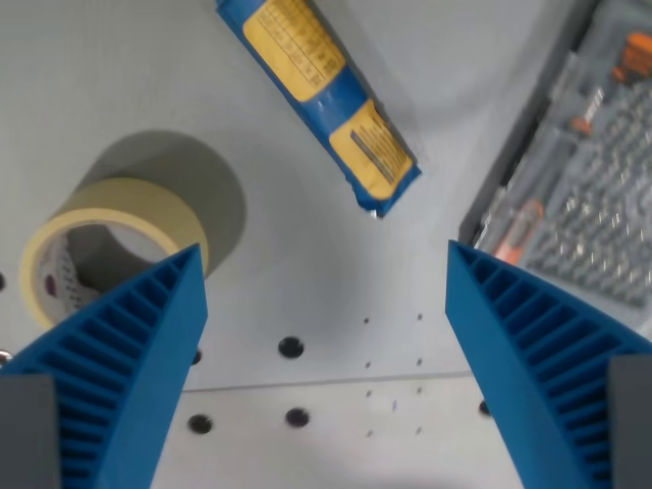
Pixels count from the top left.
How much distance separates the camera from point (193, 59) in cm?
The range from the camera to point (193, 59) is 34.0 cm.
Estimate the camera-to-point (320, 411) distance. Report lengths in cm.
Relative to the camera, point (320, 411) sits at a depth of 44.4 cm.
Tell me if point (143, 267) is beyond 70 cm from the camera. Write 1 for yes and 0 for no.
0
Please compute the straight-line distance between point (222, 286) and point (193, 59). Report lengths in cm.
Straight-line distance, point (222, 286) to point (193, 59): 14.2 cm.
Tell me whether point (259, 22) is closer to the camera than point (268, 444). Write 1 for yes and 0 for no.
1
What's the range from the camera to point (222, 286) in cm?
The depth of point (222, 286) is 40.0 cm.
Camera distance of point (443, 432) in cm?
Measured from the camera, point (443, 432) is 45.3 cm away.
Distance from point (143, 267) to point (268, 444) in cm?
Point (143, 267) lies at a distance from point (268, 444) of about 16.4 cm.
